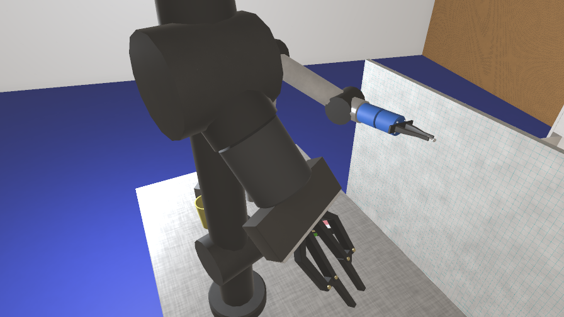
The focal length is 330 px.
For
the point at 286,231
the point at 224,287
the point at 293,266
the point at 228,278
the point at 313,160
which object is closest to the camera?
the point at 286,231

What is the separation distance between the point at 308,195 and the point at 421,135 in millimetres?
546

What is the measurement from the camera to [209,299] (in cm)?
78.3

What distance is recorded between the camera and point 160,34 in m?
0.281

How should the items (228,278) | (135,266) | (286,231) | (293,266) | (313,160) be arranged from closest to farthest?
1. (286,231)
2. (313,160)
3. (228,278)
4. (293,266)
5. (135,266)

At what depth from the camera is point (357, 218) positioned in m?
1.038

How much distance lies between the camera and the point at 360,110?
939 mm

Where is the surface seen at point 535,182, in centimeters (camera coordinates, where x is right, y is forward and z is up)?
(65.6, 86.5, -6.3)

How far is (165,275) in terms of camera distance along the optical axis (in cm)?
87.4

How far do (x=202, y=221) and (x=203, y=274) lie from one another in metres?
0.164

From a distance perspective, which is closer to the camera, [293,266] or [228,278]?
[228,278]

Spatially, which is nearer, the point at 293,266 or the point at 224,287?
the point at 224,287

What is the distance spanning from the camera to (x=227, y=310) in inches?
29.83

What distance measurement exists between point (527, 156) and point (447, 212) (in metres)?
0.353

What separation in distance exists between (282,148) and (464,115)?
2.835ft

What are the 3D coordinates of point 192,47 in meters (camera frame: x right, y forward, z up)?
(-0.076, 0.284, 0.094)

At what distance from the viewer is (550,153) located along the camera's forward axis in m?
0.815

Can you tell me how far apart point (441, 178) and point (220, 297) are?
2.687 feet

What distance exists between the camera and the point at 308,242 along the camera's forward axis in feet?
1.268

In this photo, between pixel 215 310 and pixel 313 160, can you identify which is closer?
pixel 313 160

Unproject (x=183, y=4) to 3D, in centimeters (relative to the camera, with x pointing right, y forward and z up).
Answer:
(-9.0, 30.6, 14.1)

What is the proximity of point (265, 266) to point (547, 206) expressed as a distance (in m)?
0.742

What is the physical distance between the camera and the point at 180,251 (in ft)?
3.070
